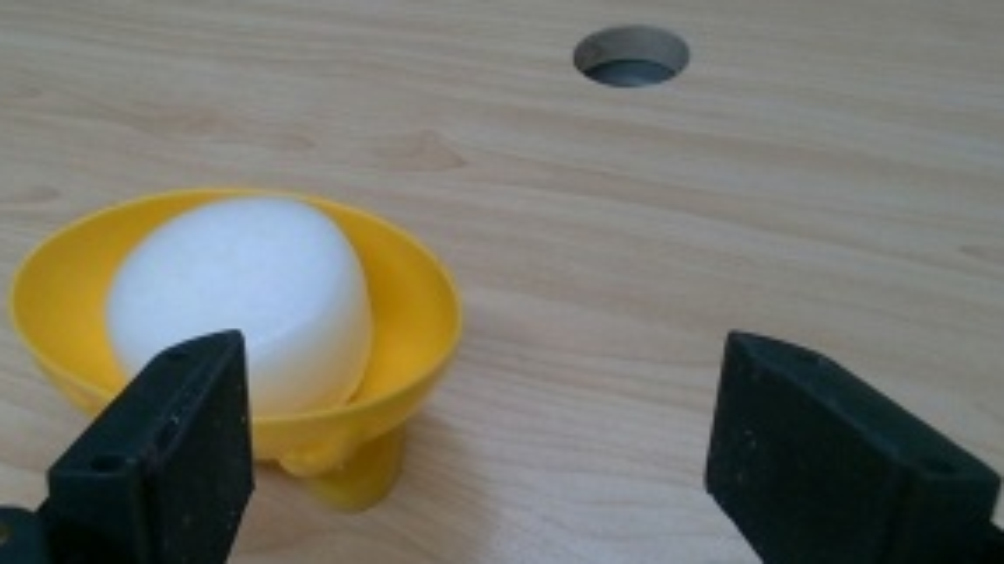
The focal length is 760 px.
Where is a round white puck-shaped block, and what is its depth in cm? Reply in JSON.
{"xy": [246, 264], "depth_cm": 18.5}
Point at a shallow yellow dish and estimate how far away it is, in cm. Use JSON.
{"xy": [341, 446], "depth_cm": 17.7}
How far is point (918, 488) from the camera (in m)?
0.068
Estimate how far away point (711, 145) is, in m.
0.292
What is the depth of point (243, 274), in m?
0.183
